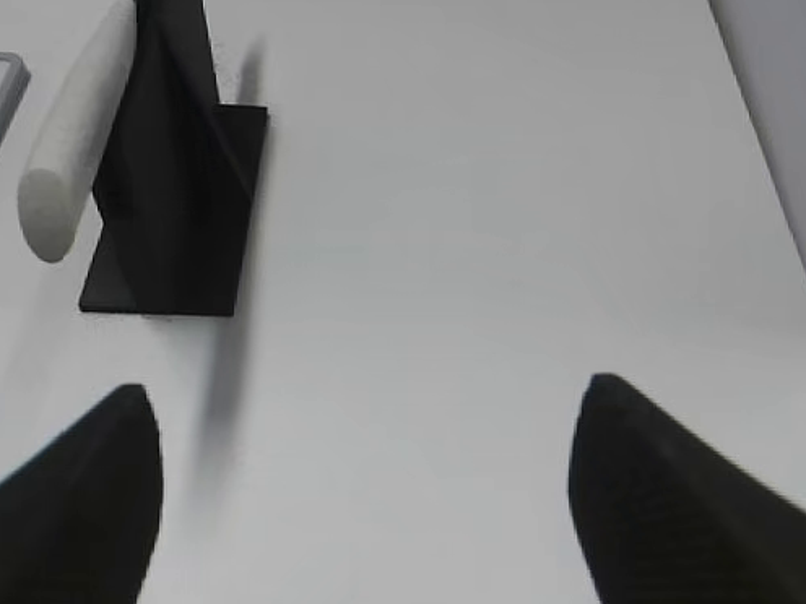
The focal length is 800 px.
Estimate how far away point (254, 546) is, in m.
0.342
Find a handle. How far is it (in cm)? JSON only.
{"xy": [75, 120], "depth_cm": 28.4}
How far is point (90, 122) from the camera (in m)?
0.290
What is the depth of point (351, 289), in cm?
42.4
